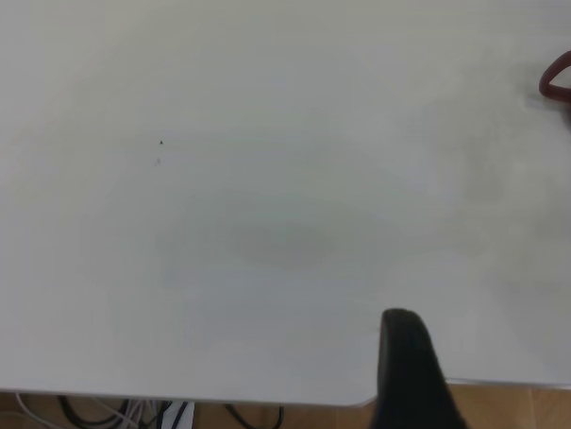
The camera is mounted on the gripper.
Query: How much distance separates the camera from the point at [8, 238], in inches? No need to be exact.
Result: 20
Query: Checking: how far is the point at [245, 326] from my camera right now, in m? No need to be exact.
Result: 0.48
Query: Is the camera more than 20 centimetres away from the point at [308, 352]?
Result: Yes
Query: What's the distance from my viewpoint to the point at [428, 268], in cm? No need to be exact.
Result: 50
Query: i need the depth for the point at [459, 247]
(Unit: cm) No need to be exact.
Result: 51
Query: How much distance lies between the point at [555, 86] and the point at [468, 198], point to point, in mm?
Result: 151
